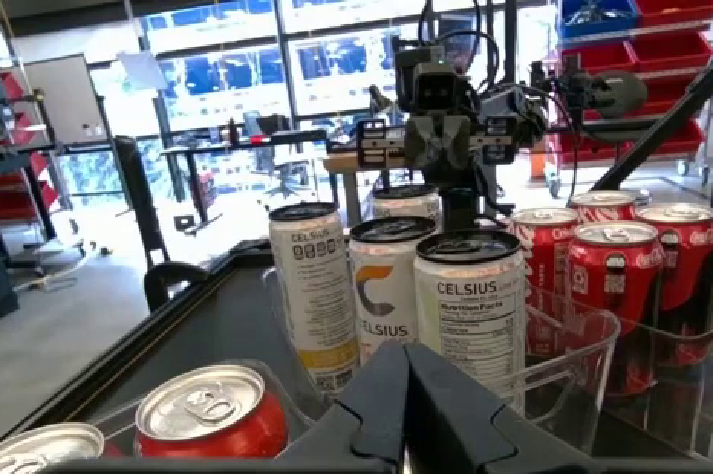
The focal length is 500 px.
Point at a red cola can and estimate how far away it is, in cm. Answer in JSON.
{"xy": [617, 251], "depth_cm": 35.5}
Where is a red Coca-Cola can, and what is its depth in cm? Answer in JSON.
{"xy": [211, 415], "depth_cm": 23.0}
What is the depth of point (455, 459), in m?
0.066
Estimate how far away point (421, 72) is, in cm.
50.7
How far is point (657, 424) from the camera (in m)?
0.342
